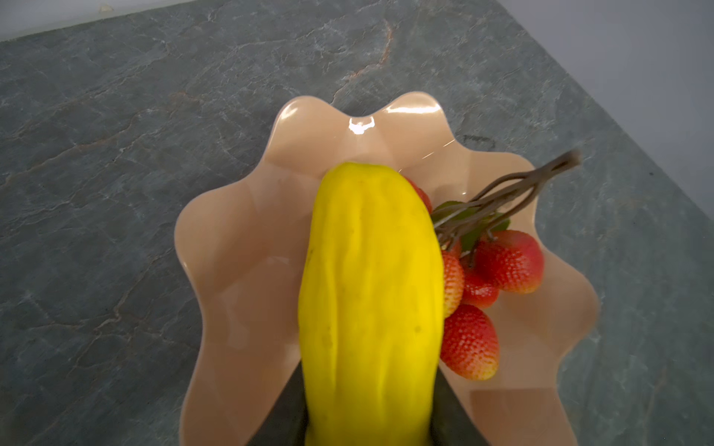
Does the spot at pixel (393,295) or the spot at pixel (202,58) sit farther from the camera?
Looks like the spot at pixel (202,58).
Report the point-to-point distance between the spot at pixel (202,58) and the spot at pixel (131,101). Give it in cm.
About 7.4 centimetres apart.
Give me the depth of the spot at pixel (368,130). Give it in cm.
19.9 centimetres or so.
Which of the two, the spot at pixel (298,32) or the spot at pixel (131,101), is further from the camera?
The spot at pixel (298,32) is further.
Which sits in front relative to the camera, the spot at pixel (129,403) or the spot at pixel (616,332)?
The spot at pixel (129,403) is closer to the camera.
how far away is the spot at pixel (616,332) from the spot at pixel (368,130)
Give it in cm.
That's roughly 29.6 centimetres.
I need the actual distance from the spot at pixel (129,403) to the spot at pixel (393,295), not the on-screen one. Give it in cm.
About 19.4 centimetres.
